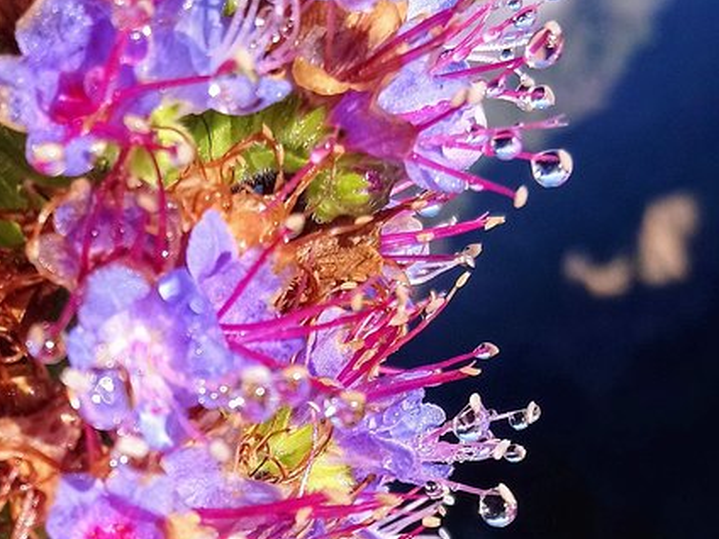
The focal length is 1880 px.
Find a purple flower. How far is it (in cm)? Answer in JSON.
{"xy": [172, 338], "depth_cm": 8.5}
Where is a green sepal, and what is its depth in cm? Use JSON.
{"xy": [260, 156], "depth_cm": 9.6}
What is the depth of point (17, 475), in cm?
8.6
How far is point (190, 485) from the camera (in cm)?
8.9
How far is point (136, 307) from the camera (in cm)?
8.5
